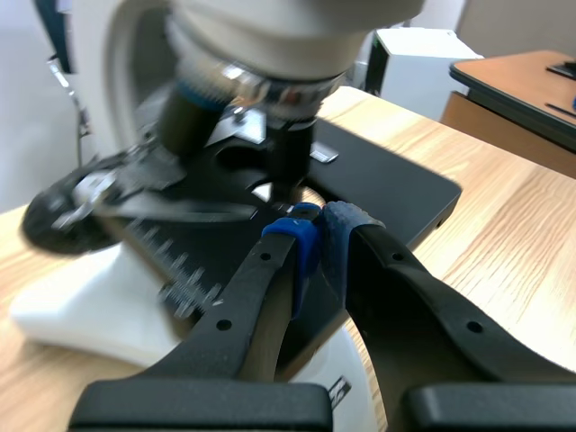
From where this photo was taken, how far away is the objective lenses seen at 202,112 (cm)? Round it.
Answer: Approximately 13 centimeters.
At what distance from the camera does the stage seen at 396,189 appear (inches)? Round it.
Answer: Approximately 7 inches.
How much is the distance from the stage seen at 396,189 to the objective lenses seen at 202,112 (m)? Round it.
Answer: Approximately 0.10 meters.
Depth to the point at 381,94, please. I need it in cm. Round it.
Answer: Approximately 180 centimeters.
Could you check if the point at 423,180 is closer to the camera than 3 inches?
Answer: No.
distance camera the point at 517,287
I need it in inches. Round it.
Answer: Approximately 15 inches.
